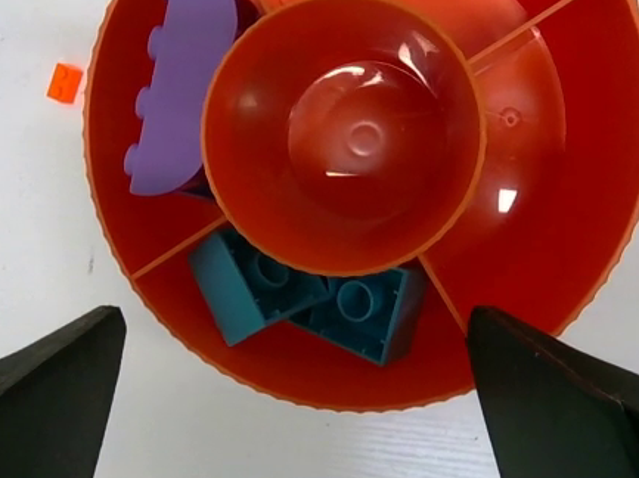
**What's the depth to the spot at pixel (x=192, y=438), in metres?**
Approx. 0.274m.

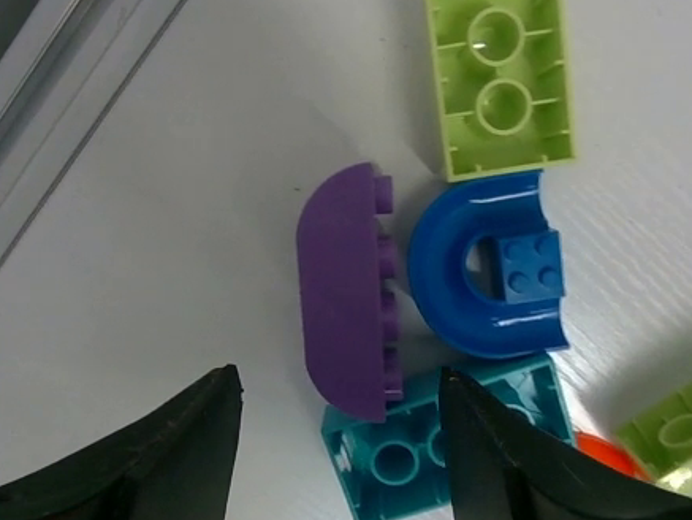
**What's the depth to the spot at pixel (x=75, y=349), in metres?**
Approx. 0.185m.

